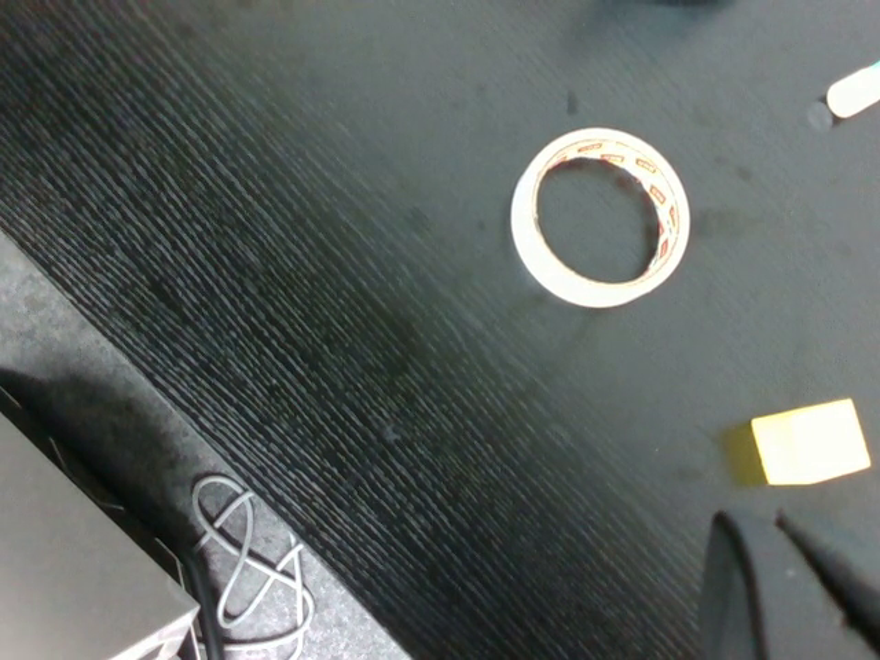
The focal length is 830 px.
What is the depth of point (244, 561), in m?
1.141
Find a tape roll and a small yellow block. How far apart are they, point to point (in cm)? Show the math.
Tape roll: at (601, 217), depth ≈ 47.2 cm
Small yellow block: at (813, 444), depth ≈ 43.5 cm
Difference across the image ≈ 16.0 cm
Depth difference = 47.2 - 43.5 = 3.7 cm
Total distance = √(difference across the image² + depth difference²) = √(16.0² + 3.7²) = 16.4 cm
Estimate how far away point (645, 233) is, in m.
0.476
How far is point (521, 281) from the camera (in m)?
0.454
